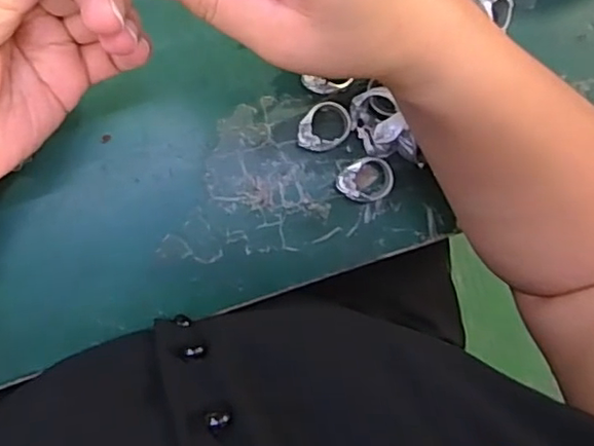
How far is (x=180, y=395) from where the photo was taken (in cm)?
22.9

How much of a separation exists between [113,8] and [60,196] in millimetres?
146

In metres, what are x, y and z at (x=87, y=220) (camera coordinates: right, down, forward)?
(-0.114, -0.002, 0.307)

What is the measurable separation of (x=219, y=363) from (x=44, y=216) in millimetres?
128

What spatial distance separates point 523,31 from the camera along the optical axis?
0.362 m

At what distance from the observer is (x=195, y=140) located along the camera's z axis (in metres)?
0.318

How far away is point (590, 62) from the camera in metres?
0.370

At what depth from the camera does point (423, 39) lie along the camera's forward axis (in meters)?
0.214

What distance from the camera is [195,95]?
0.317m

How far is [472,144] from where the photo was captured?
0.263 m

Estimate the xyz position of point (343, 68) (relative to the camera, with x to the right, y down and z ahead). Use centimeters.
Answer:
(1.6, -5.6, 20.9)

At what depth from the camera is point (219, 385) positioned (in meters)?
0.236

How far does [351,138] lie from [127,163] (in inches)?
4.98

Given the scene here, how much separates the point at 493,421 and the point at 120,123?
21.7 cm

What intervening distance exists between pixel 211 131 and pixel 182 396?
147 mm

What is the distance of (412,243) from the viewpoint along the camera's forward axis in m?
0.352

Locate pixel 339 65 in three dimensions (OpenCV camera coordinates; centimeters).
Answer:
(1.4, -5.7, 20.7)

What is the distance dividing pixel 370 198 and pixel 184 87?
11.9 cm
